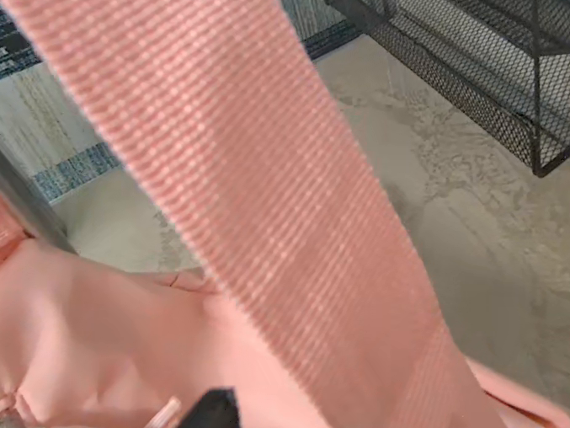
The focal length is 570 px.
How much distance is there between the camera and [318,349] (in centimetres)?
10.3

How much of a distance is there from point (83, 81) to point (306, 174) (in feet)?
0.125

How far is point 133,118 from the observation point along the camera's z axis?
0.083m

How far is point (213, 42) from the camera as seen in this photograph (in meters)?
0.087

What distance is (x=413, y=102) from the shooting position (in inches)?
23.21

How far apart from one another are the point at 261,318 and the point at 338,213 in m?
0.022

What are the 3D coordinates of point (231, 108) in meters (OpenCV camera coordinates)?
(-0.008, -0.016, 0.090)

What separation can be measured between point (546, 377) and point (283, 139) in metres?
0.356

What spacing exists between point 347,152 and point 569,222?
405 millimetres

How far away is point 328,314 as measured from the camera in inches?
4.13

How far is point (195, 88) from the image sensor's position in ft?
0.284

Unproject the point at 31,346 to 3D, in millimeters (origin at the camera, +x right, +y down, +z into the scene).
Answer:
(-95, 45, 263)

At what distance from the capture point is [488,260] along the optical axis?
447 mm

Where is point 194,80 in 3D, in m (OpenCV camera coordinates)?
(-0.013, -0.019, 0.086)

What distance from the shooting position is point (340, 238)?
4.18 inches

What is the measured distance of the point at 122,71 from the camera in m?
0.081
